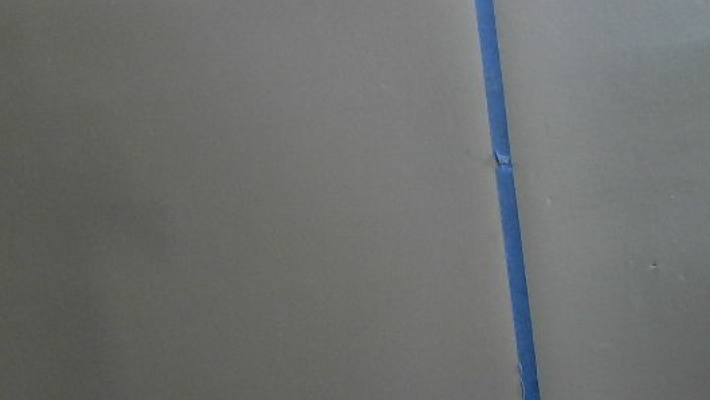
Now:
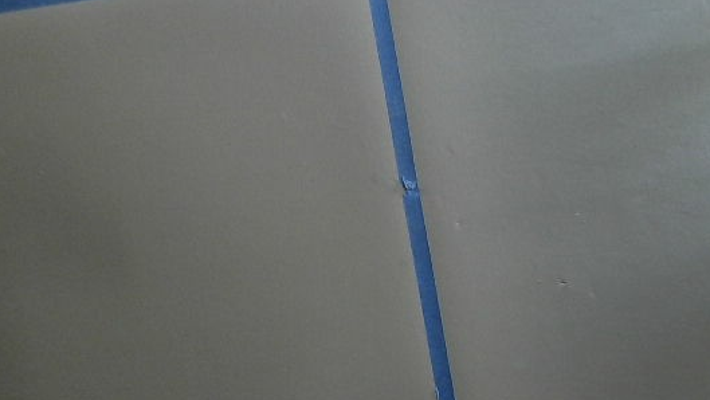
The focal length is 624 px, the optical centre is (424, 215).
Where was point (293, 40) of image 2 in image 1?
[395, 12]
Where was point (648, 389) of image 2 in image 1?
out of view
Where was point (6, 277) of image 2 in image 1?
[114, 230]
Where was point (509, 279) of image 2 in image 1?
[598, 259]
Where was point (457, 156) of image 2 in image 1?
[552, 132]
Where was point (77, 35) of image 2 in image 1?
[189, 1]
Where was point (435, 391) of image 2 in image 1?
[518, 365]
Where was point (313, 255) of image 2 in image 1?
[404, 225]
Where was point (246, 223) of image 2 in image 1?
[341, 190]
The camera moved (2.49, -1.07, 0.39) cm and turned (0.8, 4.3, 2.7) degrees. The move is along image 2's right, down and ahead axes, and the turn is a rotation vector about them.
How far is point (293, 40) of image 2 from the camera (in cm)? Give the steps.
Match in image 1: (395, 12)
Lens distortion: small
With the camera's turn undone = (395, 12) rotated by (-0.8, -4.3, -2.7) degrees = (339, 23)
Disparity in x = 339 - 293 = 46 px
Pixels from centre = 339 - 424 = -85 px
Depth = (focal length * move right - pixels from centre * move ahead) / disparity = (624 * 2.49 - (-85) * 0.39) / 46 = (1553.76 - (-33.15)) / 46 = 1586.91 / 46 = 34.5 cm
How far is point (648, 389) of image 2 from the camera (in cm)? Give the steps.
Match in image 1: out of view, so can't triangulate
Depth ≈ 36.3 cm
